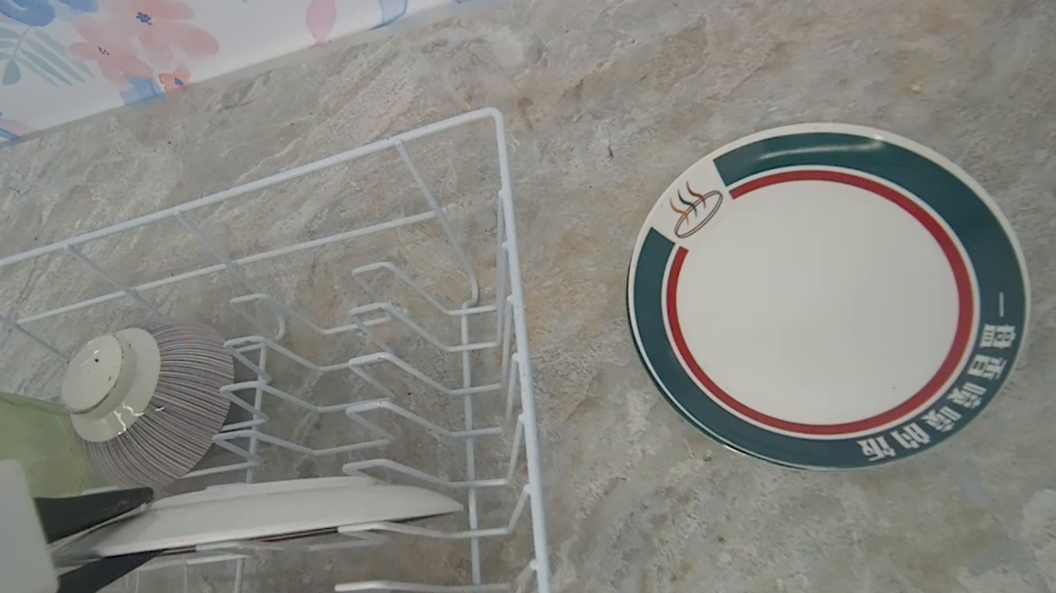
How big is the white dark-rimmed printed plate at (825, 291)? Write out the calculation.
Real size ≈ 17.8 cm
Edge pixels: (827, 124), (827, 468)
Size in pixels = 468 - 124 = 344 px
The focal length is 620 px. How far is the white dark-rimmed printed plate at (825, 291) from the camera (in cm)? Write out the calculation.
Distance = focal length * real size / size in pixels = 620 * 17.8 / 344 = 32.1 cm
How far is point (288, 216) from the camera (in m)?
0.493
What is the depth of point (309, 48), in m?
0.582
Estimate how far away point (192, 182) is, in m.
0.550
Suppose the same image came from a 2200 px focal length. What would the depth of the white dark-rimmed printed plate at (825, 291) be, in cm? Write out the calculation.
Distance = focal length * real size / size in pixels = 2200 * 17.8 / 344 = 113.8 cm
